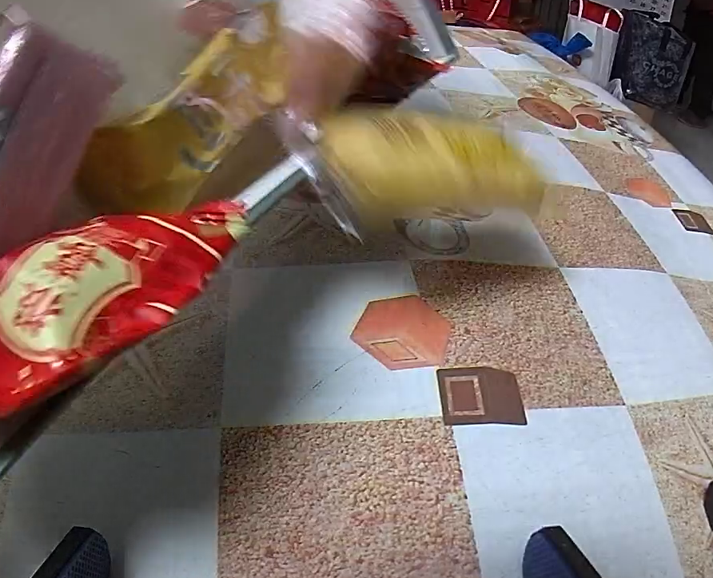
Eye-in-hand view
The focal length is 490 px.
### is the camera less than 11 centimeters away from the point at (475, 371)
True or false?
false

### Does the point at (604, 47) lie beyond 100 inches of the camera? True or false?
false

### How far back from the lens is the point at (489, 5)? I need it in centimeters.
approximately 129 centimeters

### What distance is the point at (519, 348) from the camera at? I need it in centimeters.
approximately 15 centimeters

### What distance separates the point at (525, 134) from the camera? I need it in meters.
approximately 0.28 meters

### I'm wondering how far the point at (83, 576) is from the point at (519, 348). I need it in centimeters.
approximately 14 centimeters

